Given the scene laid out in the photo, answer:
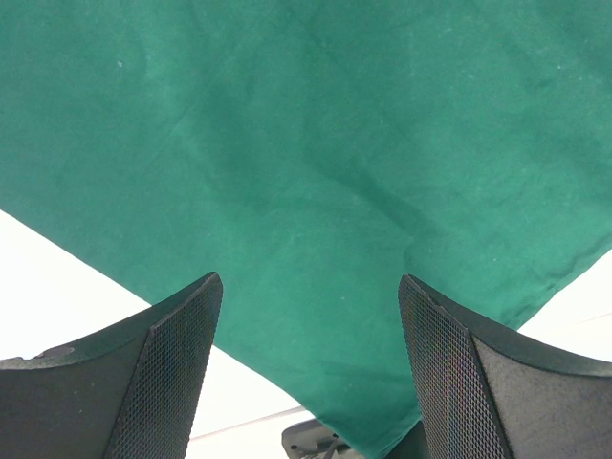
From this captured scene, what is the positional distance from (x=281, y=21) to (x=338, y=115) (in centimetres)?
6.2

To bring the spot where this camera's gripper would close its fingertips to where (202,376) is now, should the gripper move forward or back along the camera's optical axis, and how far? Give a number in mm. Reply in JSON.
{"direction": "back", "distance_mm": 24}

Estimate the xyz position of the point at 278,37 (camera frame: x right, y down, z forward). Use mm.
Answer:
(-20, -112, 214)

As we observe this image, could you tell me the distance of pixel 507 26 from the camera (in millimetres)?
216

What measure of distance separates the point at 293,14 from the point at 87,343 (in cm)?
20.0

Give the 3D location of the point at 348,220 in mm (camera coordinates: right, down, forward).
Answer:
(25, -8, 261)

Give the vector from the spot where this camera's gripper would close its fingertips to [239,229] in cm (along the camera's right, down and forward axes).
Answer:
(-5.0, -2.3, 11.1)

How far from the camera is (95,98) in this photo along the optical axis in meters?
0.22

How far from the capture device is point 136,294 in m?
0.28

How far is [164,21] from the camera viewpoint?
0.21 meters

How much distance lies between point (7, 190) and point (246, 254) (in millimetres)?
160

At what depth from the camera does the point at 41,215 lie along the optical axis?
248 millimetres

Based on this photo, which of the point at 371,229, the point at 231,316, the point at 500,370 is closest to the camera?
the point at 500,370

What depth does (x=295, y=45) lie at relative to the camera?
0.22 metres

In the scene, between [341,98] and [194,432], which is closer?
[341,98]

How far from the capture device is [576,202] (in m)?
0.26

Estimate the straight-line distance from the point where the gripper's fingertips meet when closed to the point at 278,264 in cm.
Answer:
12.6

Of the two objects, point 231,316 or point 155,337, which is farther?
point 231,316

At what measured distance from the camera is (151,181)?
0.24 meters

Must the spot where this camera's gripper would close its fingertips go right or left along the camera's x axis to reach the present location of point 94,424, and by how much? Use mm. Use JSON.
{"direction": "left", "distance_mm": 36}

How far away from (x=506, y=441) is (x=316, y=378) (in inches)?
10.32

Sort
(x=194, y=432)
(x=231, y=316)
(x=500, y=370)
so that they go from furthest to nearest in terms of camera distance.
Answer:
(x=194, y=432) → (x=231, y=316) → (x=500, y=370)

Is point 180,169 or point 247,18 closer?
point 247,18

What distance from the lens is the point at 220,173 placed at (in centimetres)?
24.4

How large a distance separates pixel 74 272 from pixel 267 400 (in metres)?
0.19

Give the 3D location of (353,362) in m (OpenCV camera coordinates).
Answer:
(0.034, 0.109, 0.311)

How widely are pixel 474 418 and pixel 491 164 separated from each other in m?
0.21
